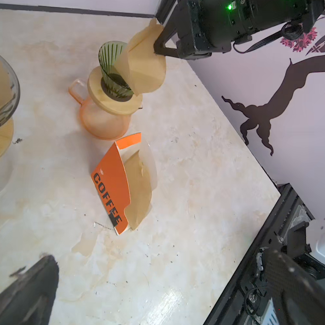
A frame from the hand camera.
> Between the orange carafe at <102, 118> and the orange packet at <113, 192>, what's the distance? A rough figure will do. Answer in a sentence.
The distance from the orange carafe at <102, 118> to the orange packet at <113, 192> is 13cm.
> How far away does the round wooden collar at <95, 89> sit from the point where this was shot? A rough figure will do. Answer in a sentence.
From the lens, the round wooden collar at <95, 89> is about 36cm away.
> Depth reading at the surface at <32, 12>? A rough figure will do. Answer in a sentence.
The depth at the surface at <32, 12> is 48cm.
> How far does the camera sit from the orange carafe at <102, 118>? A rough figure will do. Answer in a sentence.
The distance from the camera to the orange carafe at <102, 118> is 40cm.
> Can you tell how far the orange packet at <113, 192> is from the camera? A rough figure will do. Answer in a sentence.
The orange packet at <113, 192> sits 36cm from the camera.
